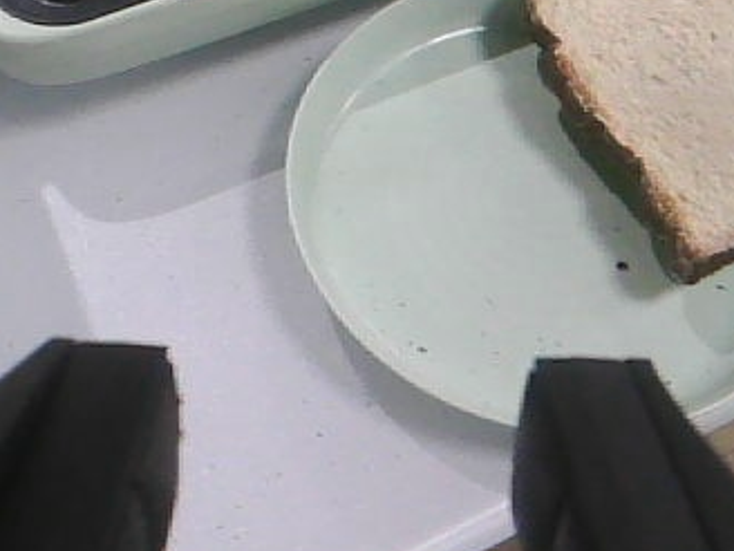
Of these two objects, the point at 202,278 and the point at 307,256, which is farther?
the point at 202,278

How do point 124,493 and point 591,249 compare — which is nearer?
point 124,493

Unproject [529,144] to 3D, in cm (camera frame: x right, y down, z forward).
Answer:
(6.0, -4.8, 40.1)

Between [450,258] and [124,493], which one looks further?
[450,258]

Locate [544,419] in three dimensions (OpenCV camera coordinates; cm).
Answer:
(1.7, 1.4, 10.6)

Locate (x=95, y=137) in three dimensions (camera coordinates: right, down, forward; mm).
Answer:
(-100, -50, 399)

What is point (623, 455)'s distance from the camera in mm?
97

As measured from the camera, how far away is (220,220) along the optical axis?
1.264 feet

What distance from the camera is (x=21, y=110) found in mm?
403

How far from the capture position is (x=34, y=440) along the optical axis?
0.098m

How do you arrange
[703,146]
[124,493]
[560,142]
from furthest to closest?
[560,142], [703,146], [124,493]

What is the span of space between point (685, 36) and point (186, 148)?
0.184 metres

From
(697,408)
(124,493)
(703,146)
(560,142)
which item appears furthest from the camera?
(560,142)

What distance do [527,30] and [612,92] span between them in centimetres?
6.0

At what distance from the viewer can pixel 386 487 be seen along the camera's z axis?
1.130 feet

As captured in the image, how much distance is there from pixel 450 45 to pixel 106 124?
0.439 feet

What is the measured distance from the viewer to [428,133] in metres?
0.401

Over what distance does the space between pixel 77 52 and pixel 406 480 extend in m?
0.173

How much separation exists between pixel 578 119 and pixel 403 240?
75 mm

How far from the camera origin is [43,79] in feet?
1.199

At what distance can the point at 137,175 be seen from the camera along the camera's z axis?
0.393m

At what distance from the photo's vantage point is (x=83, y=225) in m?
0.383

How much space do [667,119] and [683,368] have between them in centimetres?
8.3
